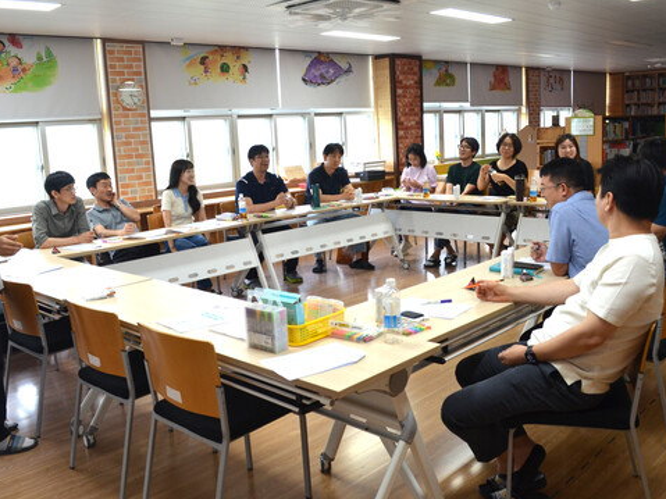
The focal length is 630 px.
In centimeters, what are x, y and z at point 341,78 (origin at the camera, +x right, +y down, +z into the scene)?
(12, -255, 932)

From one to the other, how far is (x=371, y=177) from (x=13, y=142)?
15.0ft

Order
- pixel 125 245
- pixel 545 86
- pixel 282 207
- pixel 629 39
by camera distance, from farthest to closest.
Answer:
pixel 545 86 > pixel 629 39 > pixel 282 207 > pixel 125 245

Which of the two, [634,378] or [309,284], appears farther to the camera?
[309,284]

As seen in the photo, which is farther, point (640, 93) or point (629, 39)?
point (640, 93)

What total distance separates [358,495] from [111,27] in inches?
210

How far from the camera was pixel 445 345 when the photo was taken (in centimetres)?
228

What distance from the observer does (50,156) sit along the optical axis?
6853mm

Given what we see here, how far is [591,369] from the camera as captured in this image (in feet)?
6.64

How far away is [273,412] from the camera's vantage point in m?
2.22

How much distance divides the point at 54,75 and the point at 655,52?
9.48 metres

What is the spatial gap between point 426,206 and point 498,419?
454 centimetres

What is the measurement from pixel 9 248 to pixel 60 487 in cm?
103

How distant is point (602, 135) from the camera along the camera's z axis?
8.39 m

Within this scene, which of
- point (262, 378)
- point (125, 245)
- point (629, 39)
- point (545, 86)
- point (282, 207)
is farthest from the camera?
point (545, 86)

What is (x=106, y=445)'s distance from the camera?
2.98 m

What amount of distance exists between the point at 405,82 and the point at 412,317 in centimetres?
794

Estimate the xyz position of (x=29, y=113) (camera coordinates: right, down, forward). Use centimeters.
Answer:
(-315, -142, 643)

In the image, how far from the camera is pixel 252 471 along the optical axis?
105 inches

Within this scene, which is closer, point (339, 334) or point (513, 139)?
point (339, 334)

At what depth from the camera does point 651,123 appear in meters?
9.27

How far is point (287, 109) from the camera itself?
8852mm

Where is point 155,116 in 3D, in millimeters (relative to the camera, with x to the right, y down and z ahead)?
(-2158, -1618, 7540)
